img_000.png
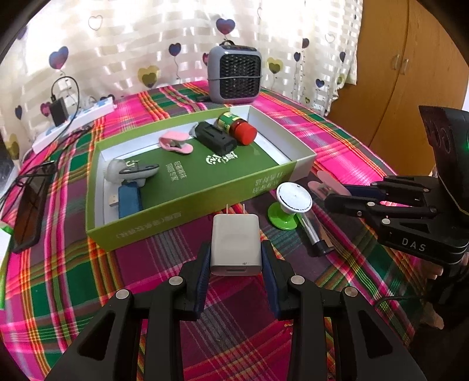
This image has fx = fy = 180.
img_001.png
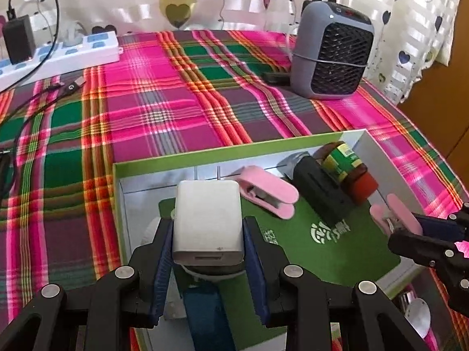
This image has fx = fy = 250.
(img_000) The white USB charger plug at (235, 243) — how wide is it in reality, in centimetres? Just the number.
3.1
